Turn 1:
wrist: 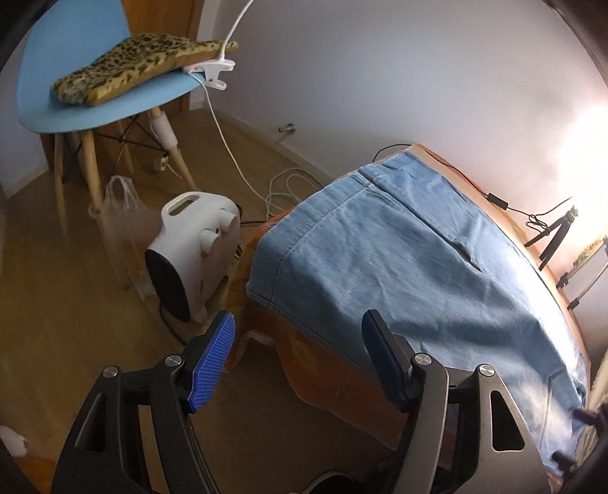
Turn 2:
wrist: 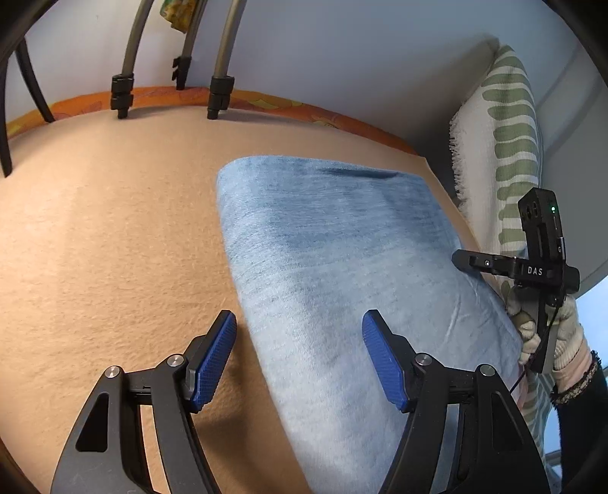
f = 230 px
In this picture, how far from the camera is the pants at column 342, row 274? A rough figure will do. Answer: 132 mm
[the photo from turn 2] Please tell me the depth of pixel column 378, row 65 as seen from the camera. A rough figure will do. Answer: 319 mm
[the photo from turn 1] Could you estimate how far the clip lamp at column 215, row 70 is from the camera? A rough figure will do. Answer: 360 mm
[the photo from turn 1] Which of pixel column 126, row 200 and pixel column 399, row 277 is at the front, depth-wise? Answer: pixel column 399, row 277
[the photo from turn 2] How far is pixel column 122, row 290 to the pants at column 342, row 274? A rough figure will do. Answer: 138 mm
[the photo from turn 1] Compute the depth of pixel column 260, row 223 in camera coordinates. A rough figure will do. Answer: 724 mm
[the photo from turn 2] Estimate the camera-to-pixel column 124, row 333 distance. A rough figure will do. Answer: 104 mm
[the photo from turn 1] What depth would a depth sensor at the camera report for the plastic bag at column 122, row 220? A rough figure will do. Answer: 366 mm
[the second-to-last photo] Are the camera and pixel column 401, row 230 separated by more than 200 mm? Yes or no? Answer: yes
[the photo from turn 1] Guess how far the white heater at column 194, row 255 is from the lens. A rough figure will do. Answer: 345 mm
